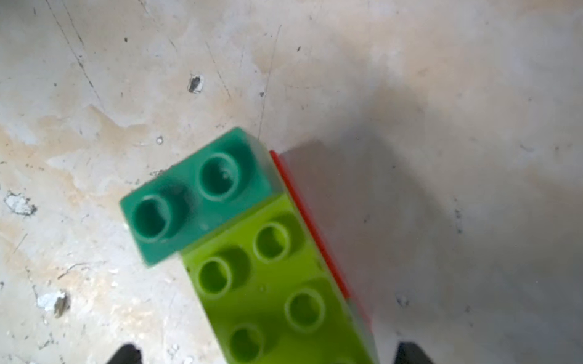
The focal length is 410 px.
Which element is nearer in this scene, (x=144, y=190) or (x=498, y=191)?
(x=144, y=190)

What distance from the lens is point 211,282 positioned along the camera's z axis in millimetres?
97

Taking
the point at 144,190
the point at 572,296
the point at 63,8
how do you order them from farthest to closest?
1. the point at 63,8
2. the point at 572,296
3. the point at 144,190

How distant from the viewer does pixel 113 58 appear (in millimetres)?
161

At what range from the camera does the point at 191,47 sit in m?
0.158

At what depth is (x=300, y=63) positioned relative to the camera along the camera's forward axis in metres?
0.154

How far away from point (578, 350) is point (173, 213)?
133mm

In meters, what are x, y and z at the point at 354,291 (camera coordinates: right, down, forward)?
(0.021, 0.034, 0.150)

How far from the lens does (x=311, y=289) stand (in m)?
0.096

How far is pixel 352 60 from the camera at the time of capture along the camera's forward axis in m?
0.153

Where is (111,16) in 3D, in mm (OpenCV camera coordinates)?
(-76, -66, 162)

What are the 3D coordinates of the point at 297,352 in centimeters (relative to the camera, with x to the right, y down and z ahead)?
(0.1, 3.4, 9.6)

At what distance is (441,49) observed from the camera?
0.150 metres

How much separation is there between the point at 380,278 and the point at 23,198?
143 millimetres

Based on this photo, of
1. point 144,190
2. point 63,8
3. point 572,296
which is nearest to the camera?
point 144,190

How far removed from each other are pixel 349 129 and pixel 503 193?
54mm

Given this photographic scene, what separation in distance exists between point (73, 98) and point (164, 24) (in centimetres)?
4.8

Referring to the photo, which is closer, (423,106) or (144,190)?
(144,190)

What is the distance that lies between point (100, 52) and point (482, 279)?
163mm

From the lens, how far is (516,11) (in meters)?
0.148

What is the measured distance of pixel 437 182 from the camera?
14.9 cm

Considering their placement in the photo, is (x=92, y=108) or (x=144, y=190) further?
(x=92, y=108)

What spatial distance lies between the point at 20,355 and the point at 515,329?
0.586 ft
